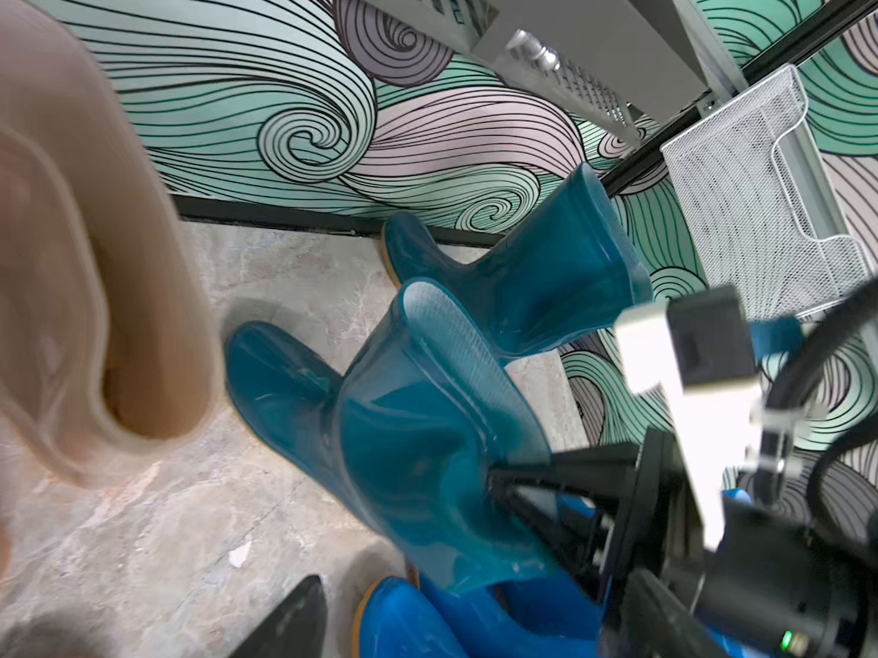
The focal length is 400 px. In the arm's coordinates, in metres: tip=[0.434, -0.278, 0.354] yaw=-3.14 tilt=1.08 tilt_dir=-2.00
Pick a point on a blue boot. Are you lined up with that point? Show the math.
Blue boot: pixel (550, 287)
Spot straight below the gripper: (225, 575)
Offset right in the image ≈ 0.214 m
Offset up in the image ≈ 0.260 m
Image right, in the arm's axes = (cos(yaw), sin(yaw)) = (cos(-3.14), sin(-3.14)) = (-1.000, -0.002)
Image up, in the arm's axes = (-sin(yaw), cos(yaw)) = (0.002, -1.000)
Move = offset right × image right + offset up × image up = 0.214 × (-1.000, -0.002) + 0.260 × (0.002, -1.000) = (-0.213, -0.260) m
New position = tip + move = (0.434, -0.278) + (-0.213, -0.260) = (0.221, -0.538) m
Distance to move = √((-0.213)² + (-0.260)²) = 0.336 m
Lined up (within 0.02 m)? 0.336 ≥ 0.02, so no
